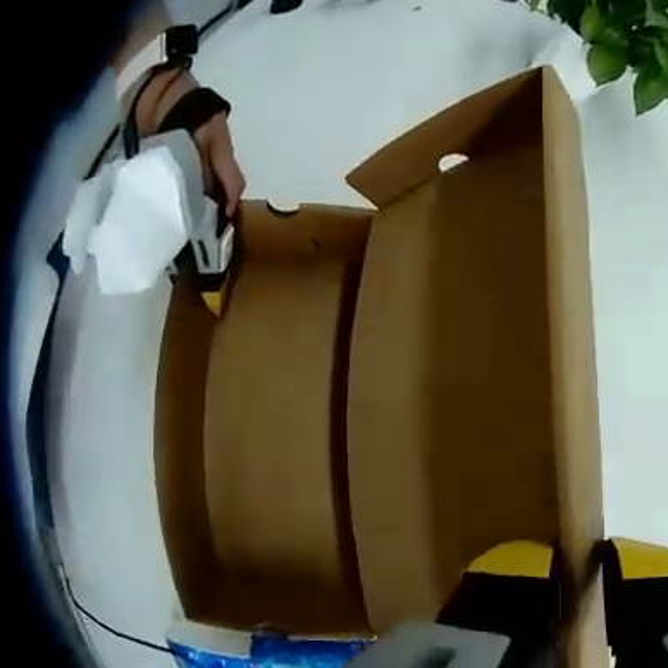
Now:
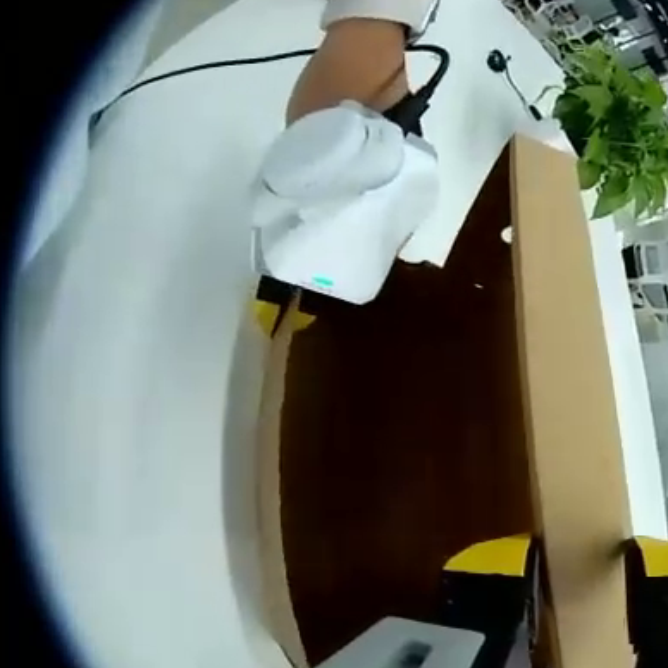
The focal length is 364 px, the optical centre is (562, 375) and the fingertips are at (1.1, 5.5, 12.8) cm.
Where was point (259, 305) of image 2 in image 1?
[204, 296]
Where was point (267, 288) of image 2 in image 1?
[203, 282]
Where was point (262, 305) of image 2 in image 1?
[206, 296]
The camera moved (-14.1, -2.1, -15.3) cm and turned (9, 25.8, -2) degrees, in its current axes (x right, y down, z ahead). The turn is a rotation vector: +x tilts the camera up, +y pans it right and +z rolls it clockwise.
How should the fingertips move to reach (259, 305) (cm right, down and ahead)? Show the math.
In image 1: (204, 296)
Lens distortion: too large to triangulate
Depth by eye ≈ 19.2 cm
Right of the camera ≈ -22.1 cm
Down from the camera ≈ -5.1 cm
From the fingertips = (right, down, depth) − fingertips = (-22.1, -5.1, 19.2) − (1.1, 5.5, 12.8) = (-23.2, -10.6, 6.4) cm
If I closed now, would that point be between the fingertips? no
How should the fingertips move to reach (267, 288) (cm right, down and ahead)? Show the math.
In image 1: (203, 282)
Lens distortion: too large to triangulate
Depth by eye ≈ 17.9 cm
Right of the camera ≈ -19.8 cm
Down from the camera ≈ -5.9 cm
From the fingertips = (right, down, depth) − fingertips = (-19.8, -5.9, 17.9) − (1.1, 5.5, 12.8) = (-20.9, -11.4, 5.1) cm
If I closed now, would that point be between the fingertips? no
